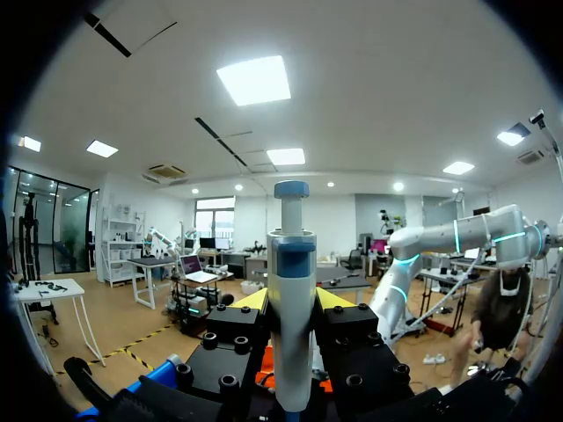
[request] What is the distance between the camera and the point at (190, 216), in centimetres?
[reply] approximately 574.8 cm
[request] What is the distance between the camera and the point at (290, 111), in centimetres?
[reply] approximately 190.1 cm
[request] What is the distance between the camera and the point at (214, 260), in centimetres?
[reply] approximately 500.4 cm
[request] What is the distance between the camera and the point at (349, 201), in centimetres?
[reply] approximately 537.4 cm
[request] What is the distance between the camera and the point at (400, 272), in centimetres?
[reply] approximately 49.4 cm
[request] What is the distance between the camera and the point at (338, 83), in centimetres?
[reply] approximately 139.3 cm
